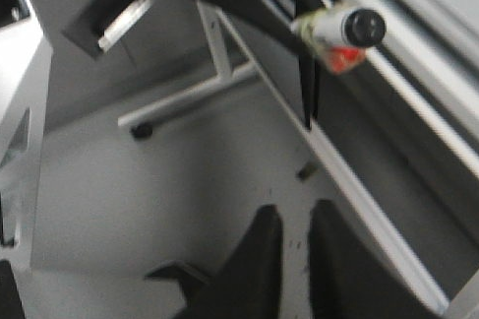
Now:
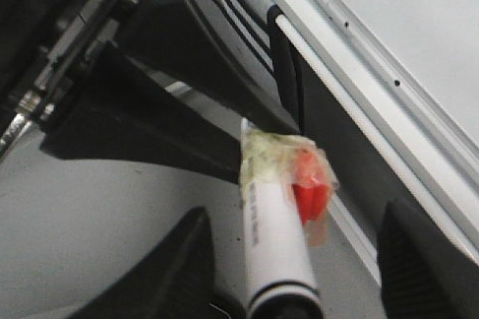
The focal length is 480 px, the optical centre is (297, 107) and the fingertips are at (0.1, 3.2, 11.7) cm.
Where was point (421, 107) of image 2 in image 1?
[428, 8]
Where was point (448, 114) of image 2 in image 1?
[449, 6]
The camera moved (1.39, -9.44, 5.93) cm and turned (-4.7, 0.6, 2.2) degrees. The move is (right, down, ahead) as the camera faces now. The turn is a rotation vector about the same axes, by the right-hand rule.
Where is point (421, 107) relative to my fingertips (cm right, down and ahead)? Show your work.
Match in image 1: (428, 8)
Lens distortion: small
With the camera's turn undone = (428, 8) rotated by (4.7, -0.6, -2.2) degrees = (421, -39)
Shift in y = -39 - 107 = -146 px
Pixels from centre = -39 - 107 = -146 px
Depth = (focal length · move down - pixels from centre · move ahead) / shift = (480 · (-9.44) - (-146) · 5.93) / (-146) = (-4531.2 - (-865.78)) / (-146) = -3665.42 / (-146) = 25.1 cm
Right of the camera = (x - centre x) · depth / focal length = (421 - 297) · 25.1 / 480 = 6.5 cm
Down from the camera = (y - centre y) · depth / focal length = (107 - 107) · 25.1 / 480 = 0.0 cm
From the fingertips = (right, down, depth) - fingertips = (6.5, 0.0, 25.1) - (0.1, 3.2, 11.7) = (6.4, -3.2, 13.4) cm
Would the fingertips close on that exact spot? no
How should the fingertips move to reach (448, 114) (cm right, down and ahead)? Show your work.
Match in image 1: (449, 6)
Lens distortion: small
With the camera's turn undone = (449, 6) rotated by (4.7, -0.6, -2.2) degrees = (442, -41)
Shift in y = -41 - 114 = -155 px
Pixels from centre = -41 - 107 = -148 px
Depth = (focal length · move down - pixels from centre · move ahead) / shift = (480 · (-9.44) - (-148) · 5.93) / (-155) = (-4531.2 - (-877.64)) / (-155) = -3653.56 / (-155) = 23.6 cm
Right of the camera = (x - centre x) · depth / focal length = (448 - 297) · 23.6 / 480 = 7.4 cm
Down from the camera = (y - centre y) · depth / focal length = (114 - 107) · 23.6 / 480 = 0.3 cm
From the fingertips = (right, down, depth) - fingertips = (7.4, 0.3, 23.6) - (0.1, 3.2, 11.7) = (7.3, -2.9, 11.9) cm
Would the fingertips close on that exact spot? no
